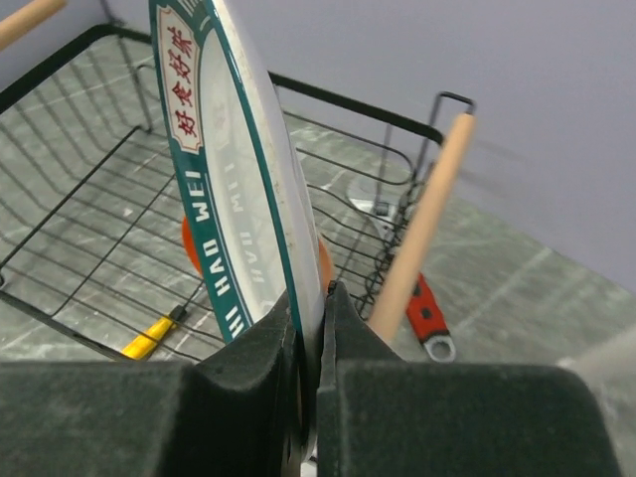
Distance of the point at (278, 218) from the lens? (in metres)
0.104 m

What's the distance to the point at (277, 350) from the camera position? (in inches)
3.4 in

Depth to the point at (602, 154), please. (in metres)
0.398 m

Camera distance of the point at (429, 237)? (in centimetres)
30.1 cm

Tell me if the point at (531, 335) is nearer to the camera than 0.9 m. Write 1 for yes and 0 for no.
1

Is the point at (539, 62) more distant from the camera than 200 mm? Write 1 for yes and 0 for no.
1

